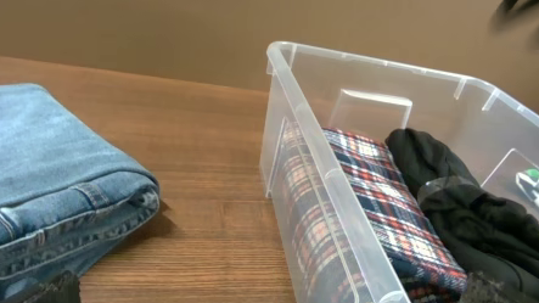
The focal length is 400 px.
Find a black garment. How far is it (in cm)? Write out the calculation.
Location: (498, 242)
Edge pixels: (459, 264), (515, 203)
Span in the image = sqrt((515 - 459)**2 + (264 - 203)**2) = 83 px
Physical span ~ 6.9 cm
Distance from the camera = focal length * physical span / span in the image = 400 * 6.9 / 83 = 33.3 cm
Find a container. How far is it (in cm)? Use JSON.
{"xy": [363, 95], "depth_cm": 44.4}
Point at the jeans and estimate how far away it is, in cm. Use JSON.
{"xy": [17, 195], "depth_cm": 26.5}
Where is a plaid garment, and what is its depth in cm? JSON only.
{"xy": [433, 278], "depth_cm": 28.2}
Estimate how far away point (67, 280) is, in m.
0.090
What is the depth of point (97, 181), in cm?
29.3
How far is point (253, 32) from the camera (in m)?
0.575
